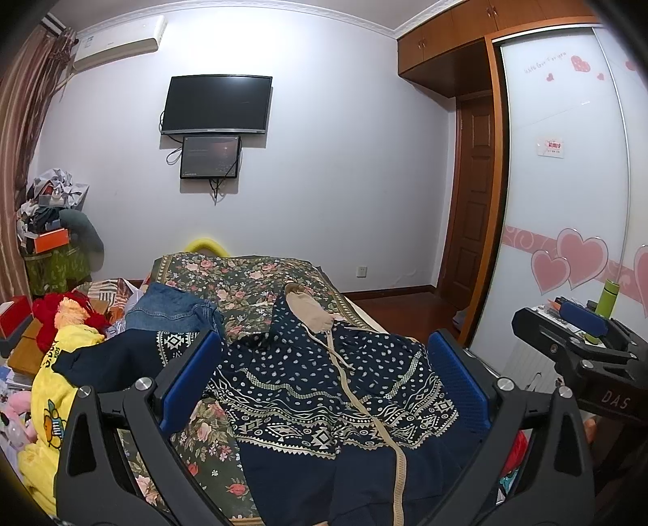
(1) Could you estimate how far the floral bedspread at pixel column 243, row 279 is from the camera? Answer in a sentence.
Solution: The depth is 0.92 m.
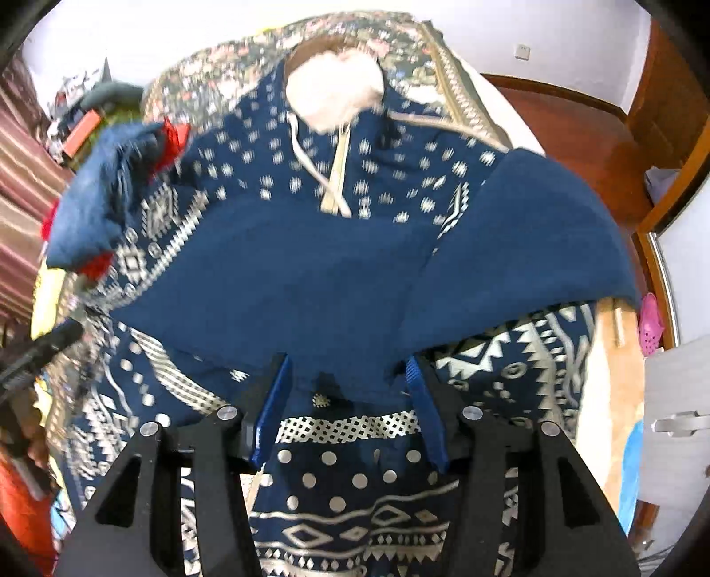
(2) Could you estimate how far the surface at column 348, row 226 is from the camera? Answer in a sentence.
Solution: The depth is 0.20 m.
